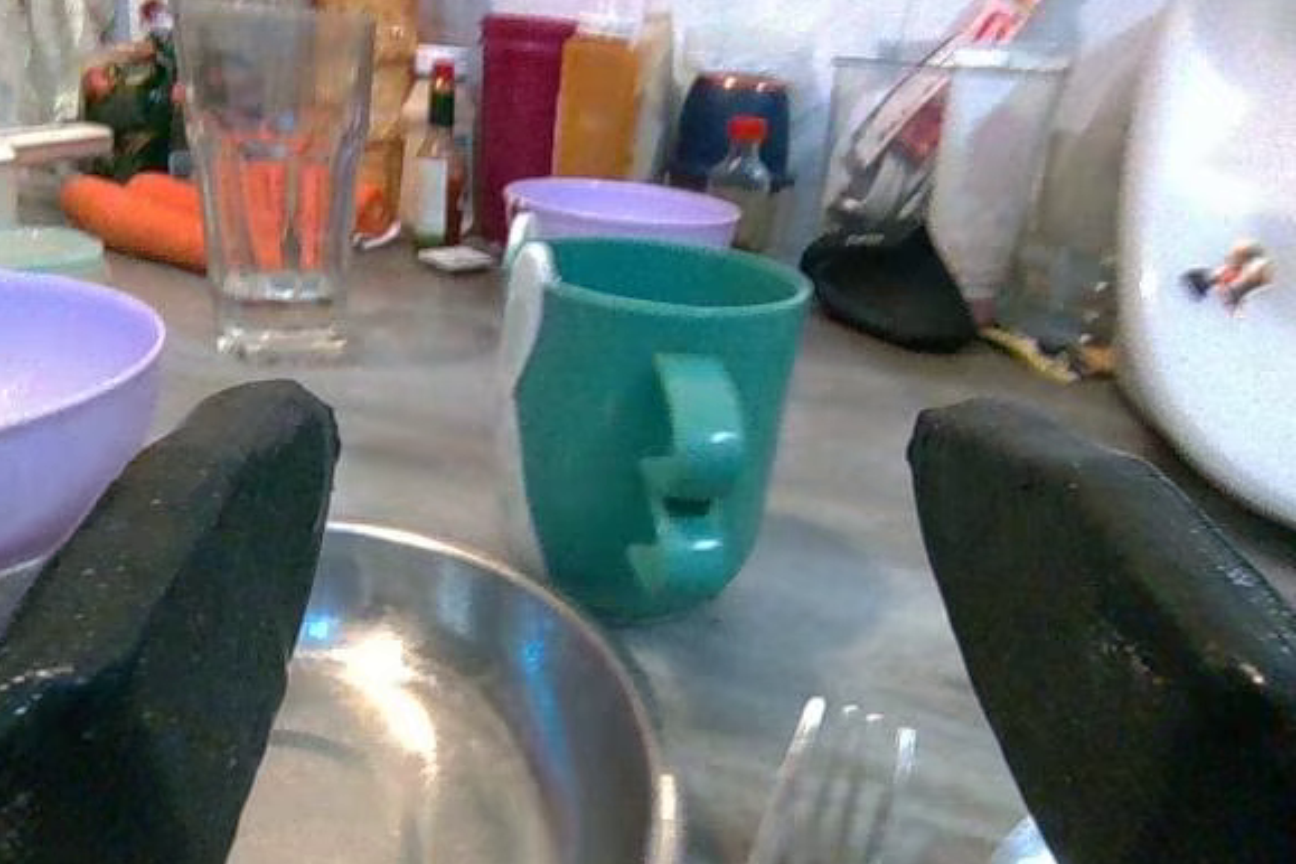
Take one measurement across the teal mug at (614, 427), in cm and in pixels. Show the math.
True size ~ 6.8 cm
Opposite edges: (505, 413), (773, 448)
Size in pixels = sqrt((773 - 505)**2 + (448 - 413)**2) = 270 px
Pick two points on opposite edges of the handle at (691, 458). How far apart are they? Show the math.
True size ~ 5.3 cm
Opposite edges: (675, 594), (703, 357)
Size in pixels = sqrt((703 - 675)**2 + (594 - 357)**2) = 239 px
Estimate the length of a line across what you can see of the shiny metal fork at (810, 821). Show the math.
True size ~ 2.5 cm
Opposite edges: (763, 814), (889, 834)
Size in pixels = sqrt((889 - 763)**2 + (834 - 814)**2) = 128 px
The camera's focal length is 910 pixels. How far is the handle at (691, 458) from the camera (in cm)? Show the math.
Depth = focal length * true size / size in pixels = 910 * 5.3 / 239 = 20.2 cm
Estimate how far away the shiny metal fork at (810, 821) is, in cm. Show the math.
Depth = focal length * true size / size in pixels = 910 * 2.5 / 128 = 17.8 cm
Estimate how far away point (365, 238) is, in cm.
64.4
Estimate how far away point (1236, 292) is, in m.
0.334
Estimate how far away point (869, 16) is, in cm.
61.6
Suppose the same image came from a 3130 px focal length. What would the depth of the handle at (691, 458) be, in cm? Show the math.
Depth = focal length * true size / size in pixels = 3130 * 5.3 / 239 = 69.4 cm
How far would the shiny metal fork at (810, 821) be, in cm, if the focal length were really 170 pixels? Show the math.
Depth = focal length * true size / size in pixels = 170 * 2.5 / 128 = 3.3 cm
